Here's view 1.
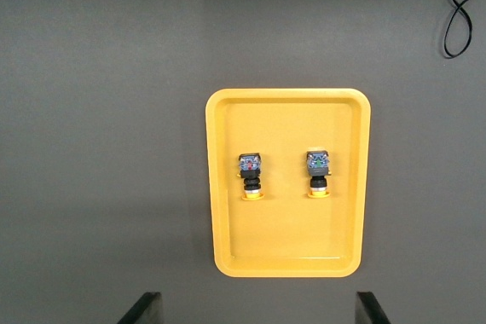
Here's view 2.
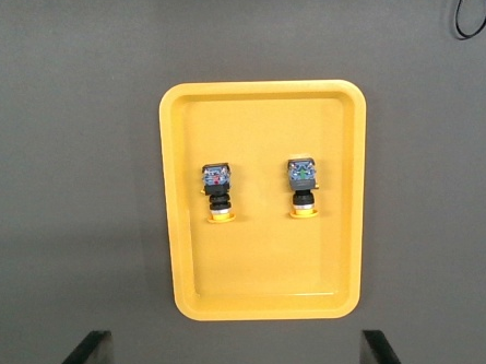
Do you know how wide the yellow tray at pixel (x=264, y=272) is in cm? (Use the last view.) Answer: 26.7
